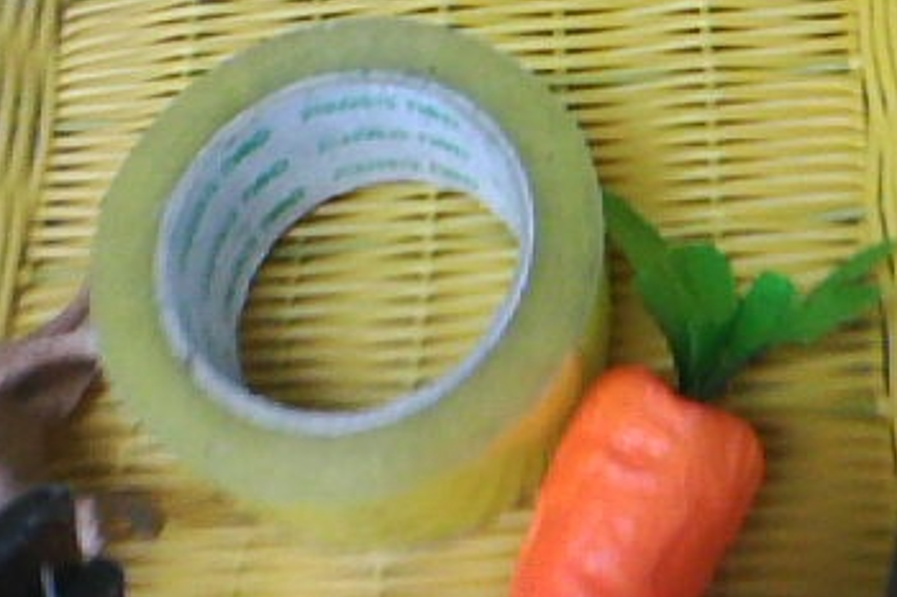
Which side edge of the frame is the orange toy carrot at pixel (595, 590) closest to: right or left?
right
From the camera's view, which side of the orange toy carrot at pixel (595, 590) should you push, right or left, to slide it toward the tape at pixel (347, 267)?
right
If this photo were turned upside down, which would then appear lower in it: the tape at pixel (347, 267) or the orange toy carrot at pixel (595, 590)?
the tape
